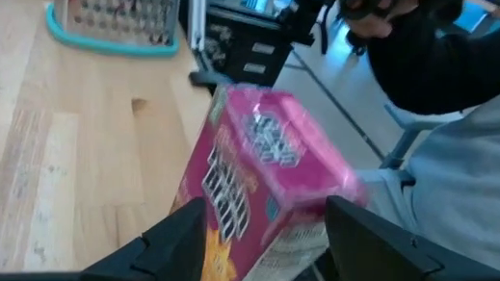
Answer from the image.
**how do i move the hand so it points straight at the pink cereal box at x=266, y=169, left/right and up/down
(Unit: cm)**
right: 0.0 centimetres, up: 1.3 centimetres

